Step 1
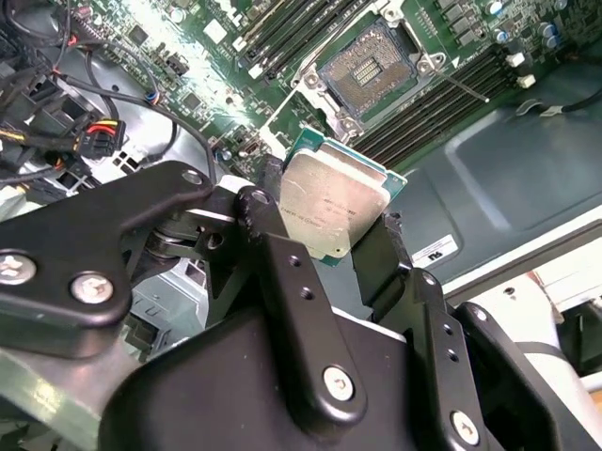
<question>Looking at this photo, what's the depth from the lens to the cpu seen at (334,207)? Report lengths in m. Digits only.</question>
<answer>0.146</answer>
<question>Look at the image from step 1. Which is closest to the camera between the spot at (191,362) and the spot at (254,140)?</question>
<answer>spot at (191,362)</answer>
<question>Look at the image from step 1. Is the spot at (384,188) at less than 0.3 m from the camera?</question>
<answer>Yes</answer>
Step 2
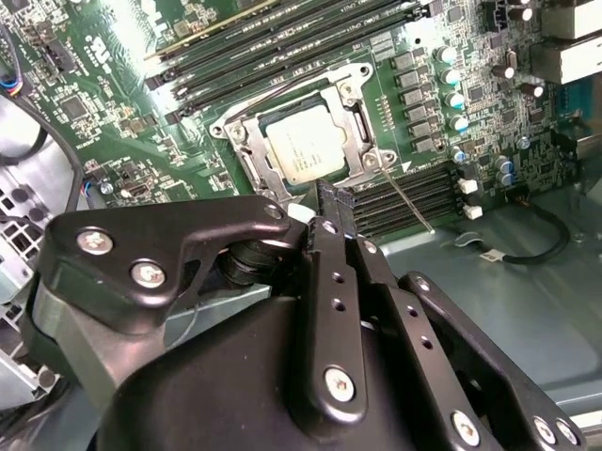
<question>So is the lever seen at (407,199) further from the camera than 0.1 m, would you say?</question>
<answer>Yes</answer>
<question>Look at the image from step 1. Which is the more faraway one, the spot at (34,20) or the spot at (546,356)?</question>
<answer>spot at (546,356)</answer>
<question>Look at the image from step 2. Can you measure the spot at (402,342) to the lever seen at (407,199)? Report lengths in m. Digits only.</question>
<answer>0.179</answer>
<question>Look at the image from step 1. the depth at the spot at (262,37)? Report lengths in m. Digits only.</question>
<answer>0.270</answer>
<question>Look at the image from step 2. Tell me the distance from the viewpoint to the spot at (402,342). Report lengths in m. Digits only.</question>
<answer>0.083</answer>
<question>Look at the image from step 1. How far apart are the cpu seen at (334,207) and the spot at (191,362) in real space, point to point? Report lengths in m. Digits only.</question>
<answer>0.095</answer>
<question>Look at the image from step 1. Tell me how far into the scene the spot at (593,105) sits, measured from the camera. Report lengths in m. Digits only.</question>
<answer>0.239</answer>
